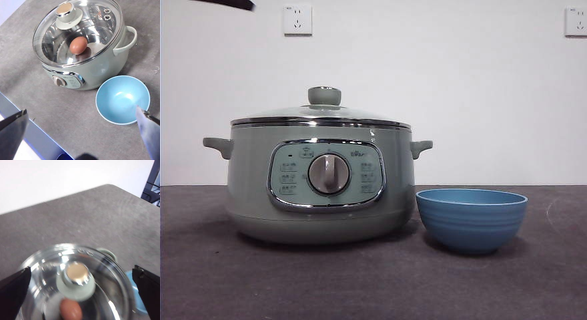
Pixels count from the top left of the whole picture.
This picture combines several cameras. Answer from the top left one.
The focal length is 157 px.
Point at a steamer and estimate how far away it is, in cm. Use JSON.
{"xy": [87, 66], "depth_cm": 34.5}
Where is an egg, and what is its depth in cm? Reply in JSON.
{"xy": [78, 45], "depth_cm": 43.5}
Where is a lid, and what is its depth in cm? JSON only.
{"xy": [102, 24], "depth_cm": 45.4}
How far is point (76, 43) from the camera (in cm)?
43.7
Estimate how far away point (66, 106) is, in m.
0.454
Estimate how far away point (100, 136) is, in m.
0.382
